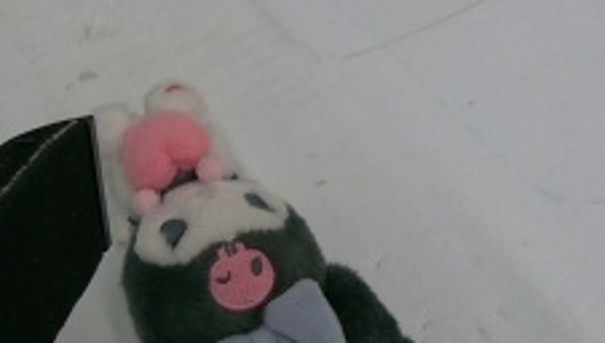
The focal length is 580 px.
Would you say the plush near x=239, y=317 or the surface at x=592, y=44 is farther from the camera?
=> the surface at x=592, y=44
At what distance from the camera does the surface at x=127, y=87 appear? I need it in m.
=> 0.279 m
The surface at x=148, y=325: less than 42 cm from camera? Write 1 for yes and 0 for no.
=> 1
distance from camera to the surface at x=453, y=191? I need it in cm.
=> 24.9 cm
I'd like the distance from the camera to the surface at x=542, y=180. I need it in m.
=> 0.253 m
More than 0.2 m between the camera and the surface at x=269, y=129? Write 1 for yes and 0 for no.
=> 1
